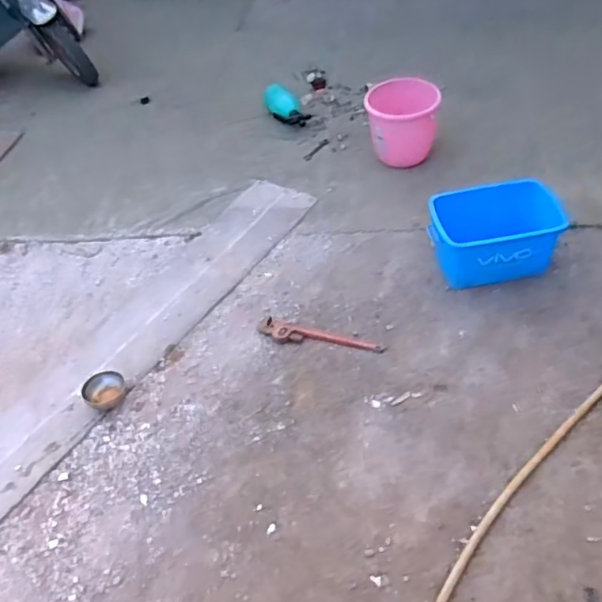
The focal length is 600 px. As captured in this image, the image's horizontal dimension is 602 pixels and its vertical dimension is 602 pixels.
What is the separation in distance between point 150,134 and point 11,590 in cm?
194.0

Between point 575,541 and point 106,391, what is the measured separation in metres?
1.315

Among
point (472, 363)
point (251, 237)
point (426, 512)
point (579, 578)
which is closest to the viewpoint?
point (579, 578)

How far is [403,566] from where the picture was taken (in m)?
1.370

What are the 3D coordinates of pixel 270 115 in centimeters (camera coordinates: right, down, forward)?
(-13.1, -81.8, 272.5)

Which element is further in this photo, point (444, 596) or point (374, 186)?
point (374, 186)

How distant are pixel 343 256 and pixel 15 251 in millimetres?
1226

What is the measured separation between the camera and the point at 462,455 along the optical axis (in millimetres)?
1571

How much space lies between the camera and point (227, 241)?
2229 millimetres

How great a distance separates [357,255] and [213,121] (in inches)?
40.62

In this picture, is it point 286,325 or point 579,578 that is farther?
point 286,325

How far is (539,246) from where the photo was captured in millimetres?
1873

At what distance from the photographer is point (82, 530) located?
4.996 feet

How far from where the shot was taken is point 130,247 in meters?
2.278

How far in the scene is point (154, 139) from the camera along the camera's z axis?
2.702 metres

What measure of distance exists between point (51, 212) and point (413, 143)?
1447mm

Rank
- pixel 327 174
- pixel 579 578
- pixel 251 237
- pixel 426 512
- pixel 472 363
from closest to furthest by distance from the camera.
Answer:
pixel 579 578, pixel 426 512, pixel 472 363, pixel 251 237, pixel 327 174

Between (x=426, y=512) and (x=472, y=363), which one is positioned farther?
(x=472, y=363)

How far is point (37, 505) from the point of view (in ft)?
5.168

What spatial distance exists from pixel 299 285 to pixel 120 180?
97.0 cm

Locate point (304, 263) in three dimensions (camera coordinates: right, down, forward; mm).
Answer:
(15, -131, 2146)

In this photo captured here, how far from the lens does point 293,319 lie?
1973mm

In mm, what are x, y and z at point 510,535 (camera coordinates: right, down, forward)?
(507, 568, 1404)
